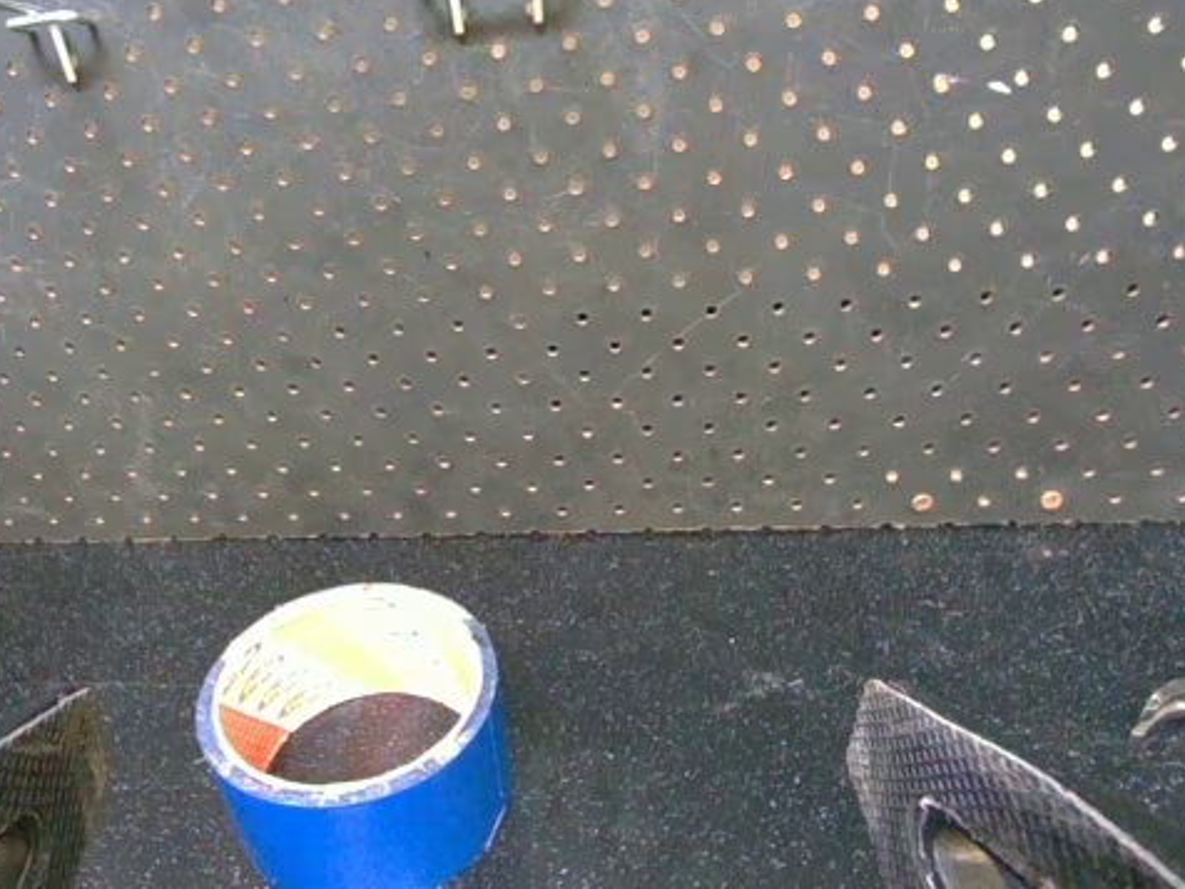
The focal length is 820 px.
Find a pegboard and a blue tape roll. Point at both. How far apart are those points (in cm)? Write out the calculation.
Pegboard: at (690, 262), depth ≈ 31.4 cm
Blue tape roll: at (397, 827), depth ≈ 21.9 cm
Difference across the image ≈ 20.2 cm
Depth difference = 31.4 - 21.9 = 9.5 cm
Total distance = √(difference across the image² + depth difference²) = √(20.2² + 9.5²) = 22.3 cm
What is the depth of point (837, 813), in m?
0.243
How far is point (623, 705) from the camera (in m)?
0.288
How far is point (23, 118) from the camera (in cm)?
32.6
